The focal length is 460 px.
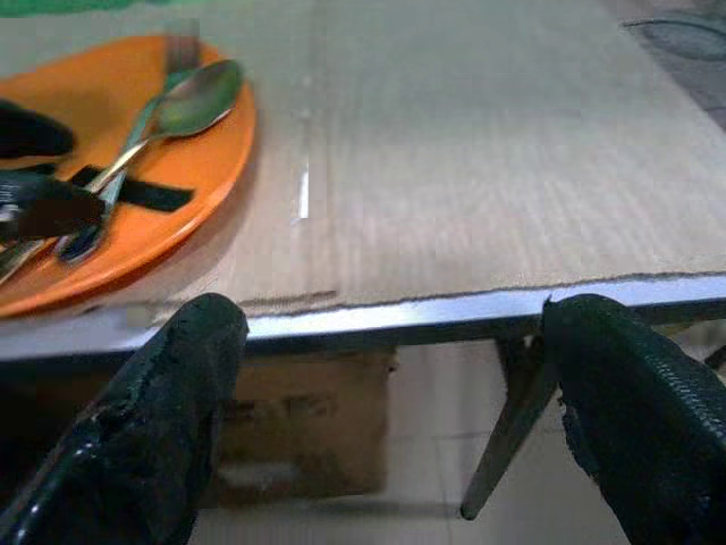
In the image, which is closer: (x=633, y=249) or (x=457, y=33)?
(x=633, y=249)

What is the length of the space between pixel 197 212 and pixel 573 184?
180 mm

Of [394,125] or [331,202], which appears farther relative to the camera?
[394,125]

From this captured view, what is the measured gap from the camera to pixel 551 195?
0.226 metres

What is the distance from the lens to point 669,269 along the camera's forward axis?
194mm

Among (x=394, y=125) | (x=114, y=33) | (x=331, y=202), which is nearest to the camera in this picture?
(x=331, y=202)

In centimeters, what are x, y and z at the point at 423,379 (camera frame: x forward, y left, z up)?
(87.8, -11.9, -20.6)

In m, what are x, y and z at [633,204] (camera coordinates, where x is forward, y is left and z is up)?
(0.219, -0.129, 0.031)

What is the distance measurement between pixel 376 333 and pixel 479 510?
2.205 ft

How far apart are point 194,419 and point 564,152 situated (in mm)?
235

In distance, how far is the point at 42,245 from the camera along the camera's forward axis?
0.214 metres

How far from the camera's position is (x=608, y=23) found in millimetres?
330

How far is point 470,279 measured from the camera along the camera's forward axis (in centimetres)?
19.8

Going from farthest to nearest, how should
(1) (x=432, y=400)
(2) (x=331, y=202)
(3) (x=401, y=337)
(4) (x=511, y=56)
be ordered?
1. (1) (x=432, y=400)
2. (4) (x=511, y=56)
3. (2) (x=331, y=202)
4. (3) (x=401, y=337)

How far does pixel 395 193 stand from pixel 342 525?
2.402 feet

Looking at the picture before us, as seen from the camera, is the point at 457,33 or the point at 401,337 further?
the point at 457,33

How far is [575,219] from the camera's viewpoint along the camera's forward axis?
8.48 inches

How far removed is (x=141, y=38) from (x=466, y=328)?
300mm

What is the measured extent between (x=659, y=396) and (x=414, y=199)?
174 mm

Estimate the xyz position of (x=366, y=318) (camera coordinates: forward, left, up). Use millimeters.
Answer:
(191, -3, -20)

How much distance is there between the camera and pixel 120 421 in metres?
0.060

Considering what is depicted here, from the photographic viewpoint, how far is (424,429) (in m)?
0.837

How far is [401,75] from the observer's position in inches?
12.02
